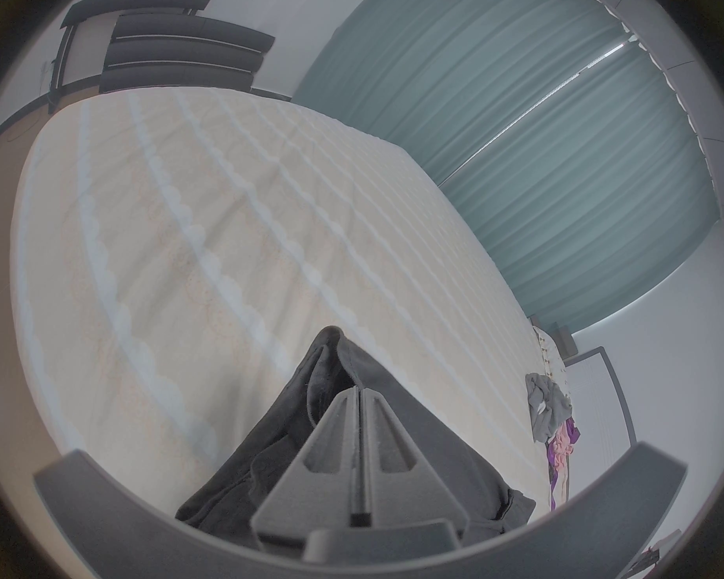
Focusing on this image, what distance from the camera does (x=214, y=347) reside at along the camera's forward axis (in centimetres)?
11.5

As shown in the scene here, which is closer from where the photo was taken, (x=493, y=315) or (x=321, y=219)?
(x=321, y=219)

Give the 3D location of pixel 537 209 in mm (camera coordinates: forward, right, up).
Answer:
(1122, 1256, 573)

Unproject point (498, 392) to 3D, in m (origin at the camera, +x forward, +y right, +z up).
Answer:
(0.350, 0.288, -0.216)

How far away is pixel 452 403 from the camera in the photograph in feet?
0.794

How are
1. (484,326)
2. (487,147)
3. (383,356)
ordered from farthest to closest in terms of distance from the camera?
(487,147) > (484,326) > (383,356)

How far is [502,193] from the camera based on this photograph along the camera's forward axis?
1200mm

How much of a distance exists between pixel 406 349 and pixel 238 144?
356mm

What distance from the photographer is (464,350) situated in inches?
12.96

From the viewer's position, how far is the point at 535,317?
4.798ft

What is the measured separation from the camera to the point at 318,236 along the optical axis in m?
0.230

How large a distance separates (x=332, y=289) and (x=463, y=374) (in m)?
0.253

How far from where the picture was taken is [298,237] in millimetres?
208

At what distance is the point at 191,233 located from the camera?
13.2cm

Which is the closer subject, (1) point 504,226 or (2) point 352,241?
(2) point 352,241

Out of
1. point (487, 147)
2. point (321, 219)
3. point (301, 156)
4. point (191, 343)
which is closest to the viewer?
point (191, 343)

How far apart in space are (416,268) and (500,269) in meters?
1.500

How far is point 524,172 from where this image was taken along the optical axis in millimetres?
1063

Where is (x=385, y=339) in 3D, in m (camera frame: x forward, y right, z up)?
(0.223, 0.026, -0.055)

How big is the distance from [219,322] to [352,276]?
0.484ft

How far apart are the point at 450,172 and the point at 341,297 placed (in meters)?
1.571

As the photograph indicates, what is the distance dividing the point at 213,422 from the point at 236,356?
4.6 centimetres

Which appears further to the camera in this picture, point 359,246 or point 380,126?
point 380,126
